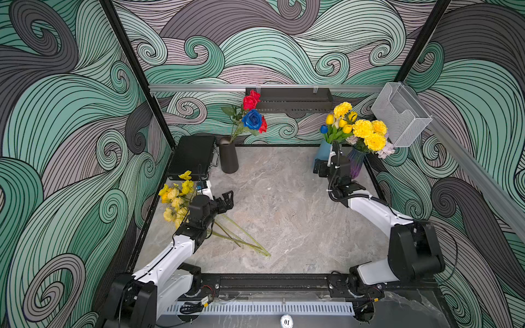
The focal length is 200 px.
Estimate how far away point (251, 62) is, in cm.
90.1
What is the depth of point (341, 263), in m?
0.808
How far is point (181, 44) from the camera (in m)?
0.832
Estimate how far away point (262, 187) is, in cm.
104.3
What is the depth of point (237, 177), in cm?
109.4
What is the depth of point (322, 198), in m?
1.000
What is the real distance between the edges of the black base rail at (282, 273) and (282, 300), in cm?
8.9
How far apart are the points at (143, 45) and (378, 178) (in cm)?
133.9
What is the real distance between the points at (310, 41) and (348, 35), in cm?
15.5
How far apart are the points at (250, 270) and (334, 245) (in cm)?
36.9
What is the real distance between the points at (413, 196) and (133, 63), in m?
1.358
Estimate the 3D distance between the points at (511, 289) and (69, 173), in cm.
128.7
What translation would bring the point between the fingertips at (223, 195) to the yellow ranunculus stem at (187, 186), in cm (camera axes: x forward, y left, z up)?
10.4, 19.7, 2.9
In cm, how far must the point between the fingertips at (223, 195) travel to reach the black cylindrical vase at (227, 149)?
24.2
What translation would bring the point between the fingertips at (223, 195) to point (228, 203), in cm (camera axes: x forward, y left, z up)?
-9.2, -3.3, -1.6
